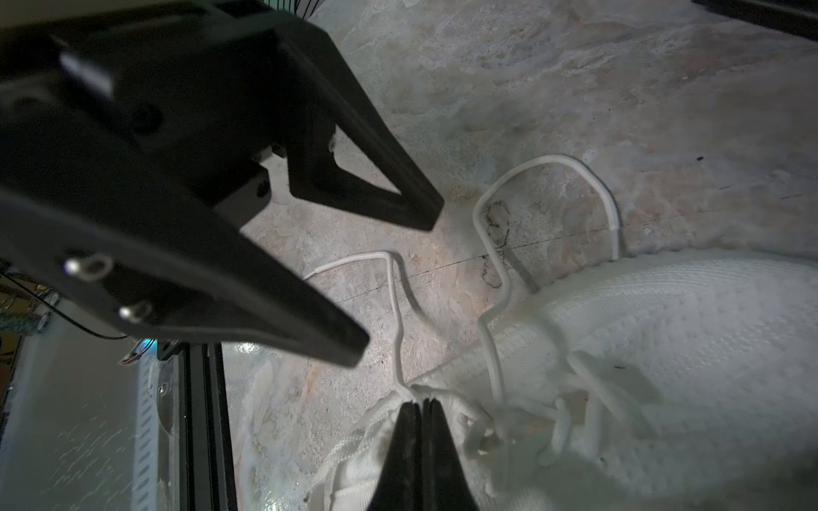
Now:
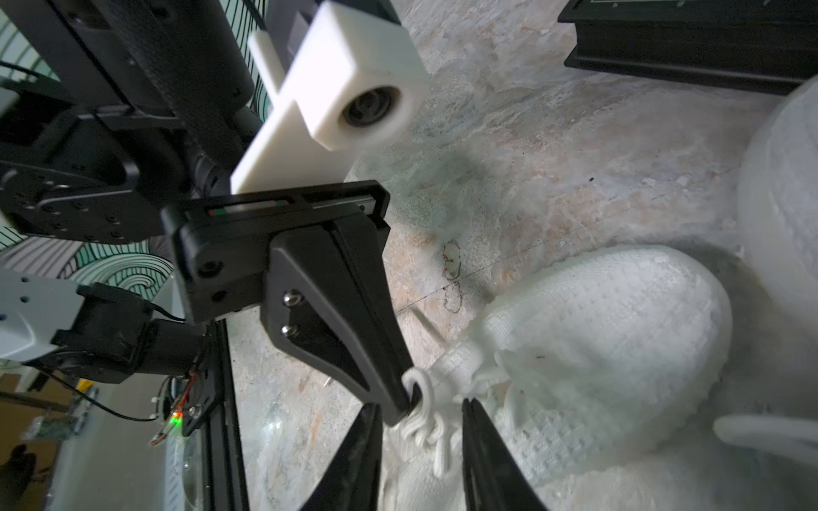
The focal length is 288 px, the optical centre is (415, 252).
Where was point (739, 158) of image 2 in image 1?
out of view
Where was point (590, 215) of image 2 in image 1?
[691, 203]
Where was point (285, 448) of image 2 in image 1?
[275, 395]
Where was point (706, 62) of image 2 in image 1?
out of view
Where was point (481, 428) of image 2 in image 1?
on the gripper
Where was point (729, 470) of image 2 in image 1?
out of view
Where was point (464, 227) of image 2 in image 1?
[518, 188]
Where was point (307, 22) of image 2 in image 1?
out of view
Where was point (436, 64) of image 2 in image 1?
out of view
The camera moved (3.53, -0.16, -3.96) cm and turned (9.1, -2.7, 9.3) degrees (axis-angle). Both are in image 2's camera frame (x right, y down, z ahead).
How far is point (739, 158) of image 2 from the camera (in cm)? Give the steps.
In image 1: out of view, so can't triangulate
Depth by eye ≈ 15.8 cm
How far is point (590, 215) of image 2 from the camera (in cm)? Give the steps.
In image 1: (691, 203)
Lens distortion: small
With the camera's turn undone = (691, 203) rotated by (-9.1, 2.7, -9.3) degrees = (702, 202)
Parallax in x = 702 − 590 = 112 px
Pixels from centre = 702 − 415 = 287 px
Depth = (focal length × move right − pixels from centre × move ahead) / parallax = (288 × 3.53 − 287 × (-3.96)) / 112 = (1016.64 − (-1136.52)) / 112 = 2153.16 / 112 = 19.2 cm
